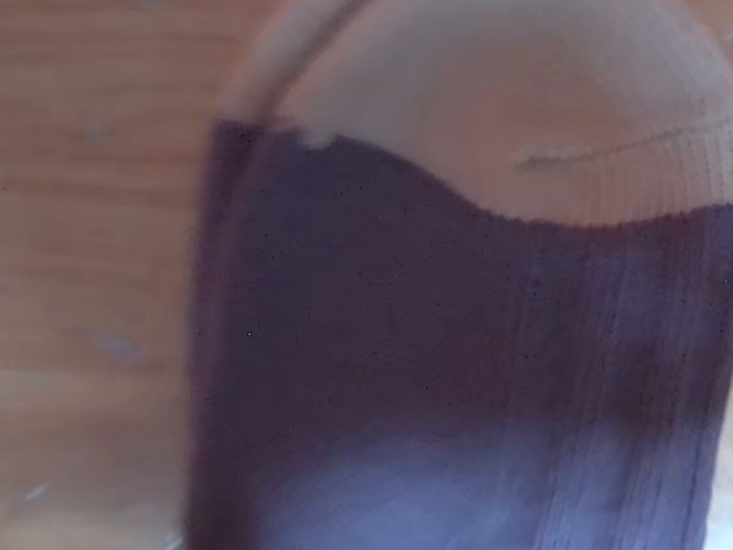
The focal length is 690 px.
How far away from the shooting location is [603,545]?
0.372 ft

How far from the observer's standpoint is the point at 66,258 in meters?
0.126

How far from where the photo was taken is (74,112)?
4.78 inches

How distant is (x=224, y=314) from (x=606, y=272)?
0.060 meters

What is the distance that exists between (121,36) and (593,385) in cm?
8.9

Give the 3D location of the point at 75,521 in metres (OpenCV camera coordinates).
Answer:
(-0.043, 0.037, 0.134)

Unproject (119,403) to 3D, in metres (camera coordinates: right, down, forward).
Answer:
(-0.036, 0.019, 0.129)

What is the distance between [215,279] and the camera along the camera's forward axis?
0.118 m

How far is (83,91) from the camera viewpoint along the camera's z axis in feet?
0.396

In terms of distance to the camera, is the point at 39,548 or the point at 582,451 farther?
the point at 39,548

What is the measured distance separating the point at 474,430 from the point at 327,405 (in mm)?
23

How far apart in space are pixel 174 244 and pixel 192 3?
35mm

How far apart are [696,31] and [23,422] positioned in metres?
0.123

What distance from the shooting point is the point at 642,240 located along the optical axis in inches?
4.23

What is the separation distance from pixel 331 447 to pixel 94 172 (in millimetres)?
53

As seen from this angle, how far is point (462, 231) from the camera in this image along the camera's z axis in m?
0.111

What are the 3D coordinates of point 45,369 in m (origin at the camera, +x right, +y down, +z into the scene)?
(-0.046, 0.013, 0.129)

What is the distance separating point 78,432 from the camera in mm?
131

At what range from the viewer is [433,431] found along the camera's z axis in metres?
0.115

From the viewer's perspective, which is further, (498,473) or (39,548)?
(39,548)
